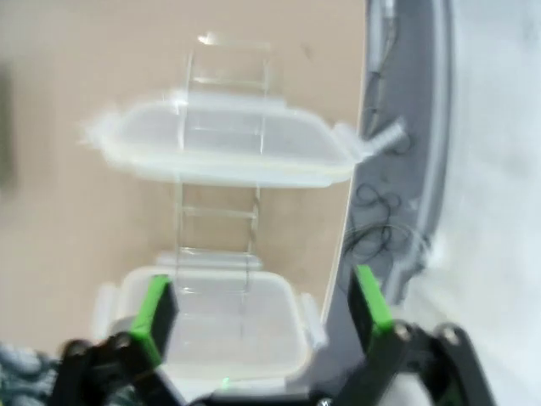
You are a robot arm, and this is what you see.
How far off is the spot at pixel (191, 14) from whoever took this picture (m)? Depth: 0.297 meters.
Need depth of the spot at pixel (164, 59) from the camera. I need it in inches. It's roughly 12.0 inches from the lens.
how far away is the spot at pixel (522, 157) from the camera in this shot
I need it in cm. Somewhere near 102.4 centimeters.
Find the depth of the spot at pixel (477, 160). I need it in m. 1.301 meters, roughly.
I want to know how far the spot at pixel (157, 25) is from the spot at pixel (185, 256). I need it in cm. It comes to 27.8 centimeters.
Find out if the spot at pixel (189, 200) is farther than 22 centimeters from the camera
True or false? True.
